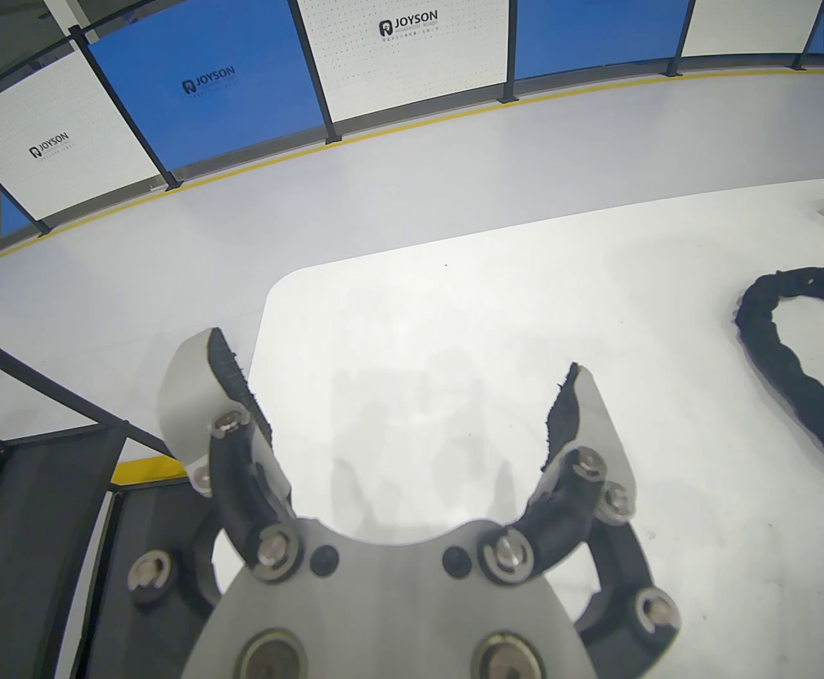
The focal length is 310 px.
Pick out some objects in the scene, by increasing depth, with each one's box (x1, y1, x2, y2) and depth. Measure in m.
1. blue partition panel: [515, 0, 688, 79], 2.100 m
2. white partition panel: [299, 0, 508, 120], 2.136 m
3. blue partition panel: [91, 0, 323, 169], 2.171 m

